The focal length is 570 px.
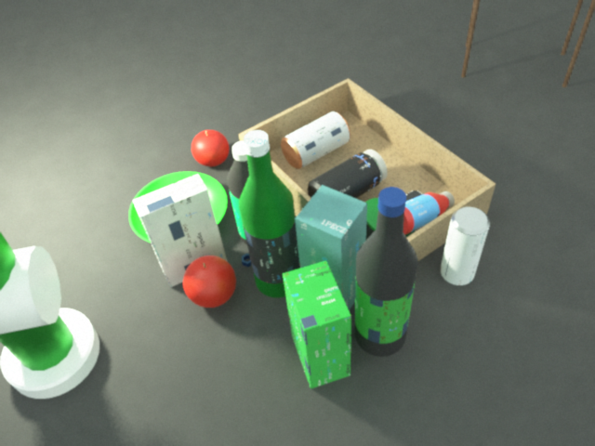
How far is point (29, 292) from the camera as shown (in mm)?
676

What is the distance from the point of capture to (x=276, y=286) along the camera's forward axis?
87.3cm

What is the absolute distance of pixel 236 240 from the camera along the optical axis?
3.214 feet

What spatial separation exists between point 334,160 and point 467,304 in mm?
380

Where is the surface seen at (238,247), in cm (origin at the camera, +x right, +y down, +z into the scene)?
(-10.1, 4.2, 96.9)

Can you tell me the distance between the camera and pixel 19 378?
0.799m

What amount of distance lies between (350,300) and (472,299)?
7.45 inches

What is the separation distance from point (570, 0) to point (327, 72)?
2.151ft

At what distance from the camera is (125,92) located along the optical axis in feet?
4.197

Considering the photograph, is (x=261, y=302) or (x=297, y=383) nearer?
(x=297, y=383)

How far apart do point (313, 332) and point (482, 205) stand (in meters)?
0.422

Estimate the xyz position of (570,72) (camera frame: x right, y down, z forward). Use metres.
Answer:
(0.558, -0.309, 1.157)

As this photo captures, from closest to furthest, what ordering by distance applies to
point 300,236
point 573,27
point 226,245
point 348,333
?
point 348,333 < point 300,236 < point 226,245 < point 573,27

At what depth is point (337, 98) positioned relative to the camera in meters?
1.140

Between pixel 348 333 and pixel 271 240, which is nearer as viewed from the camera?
pixel 348 333

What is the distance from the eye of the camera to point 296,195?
3.144ft

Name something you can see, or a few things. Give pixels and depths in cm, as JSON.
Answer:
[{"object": "box", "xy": [319, 323], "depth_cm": 67.5}, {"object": "bottle", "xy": [385, 280], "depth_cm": 67.7}]

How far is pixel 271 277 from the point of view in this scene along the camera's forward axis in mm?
855
